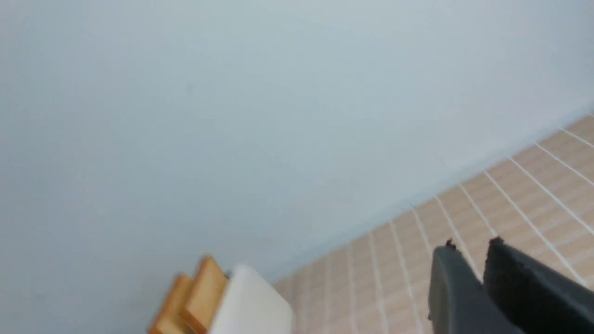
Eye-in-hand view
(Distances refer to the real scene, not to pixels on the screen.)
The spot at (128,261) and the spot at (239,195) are 293 mm apart.
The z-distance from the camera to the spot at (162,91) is 716 mm.
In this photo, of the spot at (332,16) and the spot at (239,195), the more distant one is the spot at (239,195).
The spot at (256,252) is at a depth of 903 mm.
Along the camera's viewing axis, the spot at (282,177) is 810 mm out.
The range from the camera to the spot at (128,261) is 896 mm.
